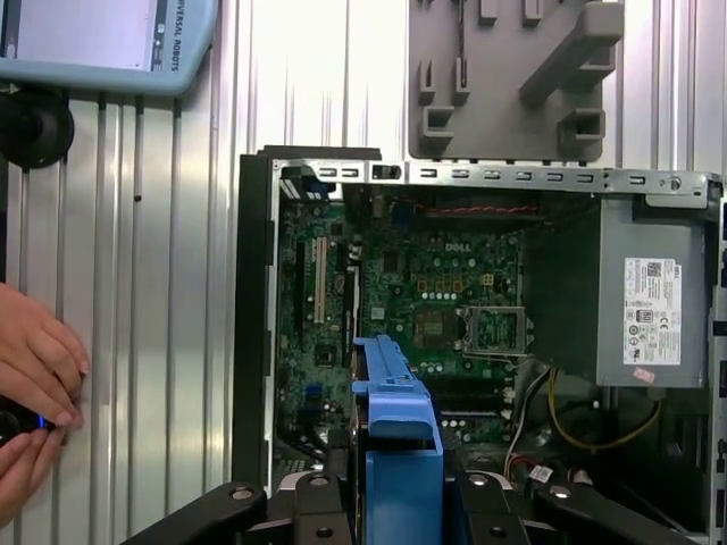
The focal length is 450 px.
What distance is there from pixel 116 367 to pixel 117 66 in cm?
31.1

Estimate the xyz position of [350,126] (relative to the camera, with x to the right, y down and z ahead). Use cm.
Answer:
(-1.2, -16.3, 48.2)

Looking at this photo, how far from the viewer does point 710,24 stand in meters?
0.49

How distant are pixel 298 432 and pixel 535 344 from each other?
245 mm

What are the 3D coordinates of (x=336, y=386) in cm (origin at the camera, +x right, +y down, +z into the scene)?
(-2.5, 11.0, 46.2)

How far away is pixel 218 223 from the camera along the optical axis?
481 mm

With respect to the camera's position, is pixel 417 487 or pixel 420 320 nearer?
pixel 417 487

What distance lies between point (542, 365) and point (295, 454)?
0.898 ft

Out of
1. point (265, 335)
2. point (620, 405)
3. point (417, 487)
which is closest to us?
point (417, 487)

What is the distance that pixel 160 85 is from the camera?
44.3cm

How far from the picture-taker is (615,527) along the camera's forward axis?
0.10 m

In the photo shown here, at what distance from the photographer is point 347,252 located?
0.46 metres

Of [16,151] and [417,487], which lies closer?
[417,487]

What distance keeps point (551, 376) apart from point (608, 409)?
8.7 cm

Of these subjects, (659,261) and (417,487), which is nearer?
(417,487)

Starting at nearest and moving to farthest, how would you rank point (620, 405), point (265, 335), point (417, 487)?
point (417, 487)
point (265, 335)
point (620, 405)

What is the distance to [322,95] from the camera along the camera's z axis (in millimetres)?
482

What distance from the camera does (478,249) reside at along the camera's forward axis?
467 millimetres

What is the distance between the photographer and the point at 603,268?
12.85 inches

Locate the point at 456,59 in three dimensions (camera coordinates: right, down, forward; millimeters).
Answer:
(96, -223, 453)

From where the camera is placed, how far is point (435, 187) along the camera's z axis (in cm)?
31.3

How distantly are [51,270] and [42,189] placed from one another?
8.9cm

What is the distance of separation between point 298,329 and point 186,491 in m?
0.21
